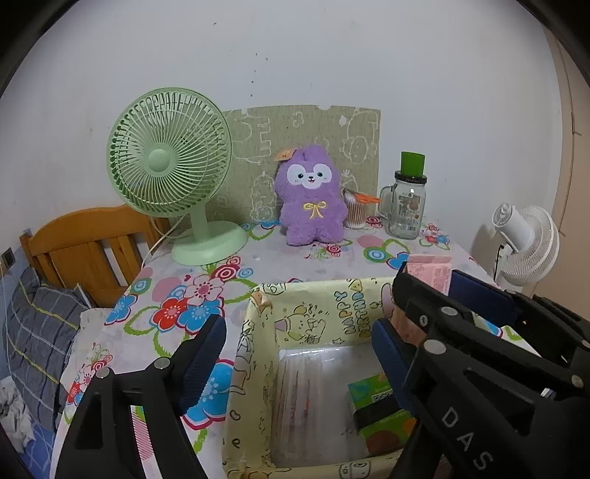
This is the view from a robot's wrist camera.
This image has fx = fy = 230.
Input: If a divider were set up midway between the green lid near (412,164) and the purple plush toy near (312,199), which compartment would the green lid near (412,164) end up in, from the camera's view: right or left?
Output: right
Input: With two side-by-side cameras at this spot, which would have the smaller pixel offset between views: the green desk fan near (173,173) or the green tissue pack near (379,412)?
Output: the green desk fan
Input: If a second camera were placed far out along the first camera's view direction, facing back at it, which object would it see as closer, the purple plush toy near (312,199) or the green tissue pack near (379,412)?
Output: the purple plush toy
Input: Wedging a spacer between the green lid near (412,164) and the purple plush toy near (312,199), should it be placed just left or right of the green lid near (412,164) in the image?
Output: left
Input: If the photo were read like a map with north at the top, which of the green tissue pack near (379,412) or the small cotton-swab jar near (356,213) would be further north?
Output: the small cotton-swab jar
Input: Starting at the green tissue pack near (379,412) and applying the offset to the green desk fan near (173,173) twice, on which side of the green desk fan near (173,173) do you land, left or right?
Output: left
